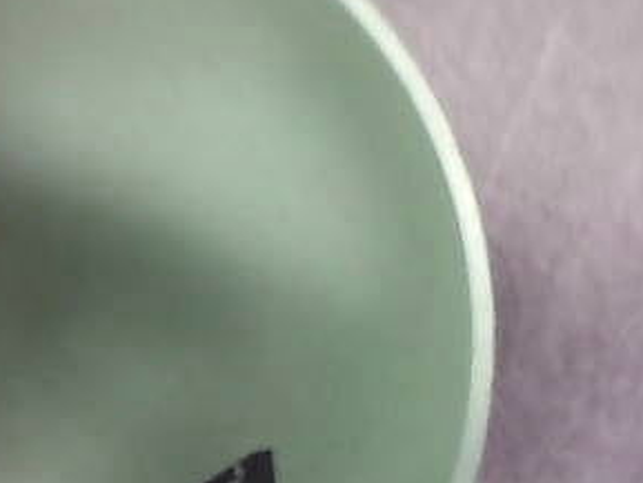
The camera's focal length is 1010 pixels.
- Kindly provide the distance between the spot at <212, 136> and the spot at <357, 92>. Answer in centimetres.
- Approx. 3cm
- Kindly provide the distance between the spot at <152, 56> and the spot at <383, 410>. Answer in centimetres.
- Approx. 8cm
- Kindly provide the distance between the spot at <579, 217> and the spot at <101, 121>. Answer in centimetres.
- Approx. 12cm
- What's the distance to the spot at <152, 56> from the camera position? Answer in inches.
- Approx. 8in
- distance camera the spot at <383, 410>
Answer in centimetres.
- Approx. 19cm
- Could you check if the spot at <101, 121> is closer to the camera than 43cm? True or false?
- True
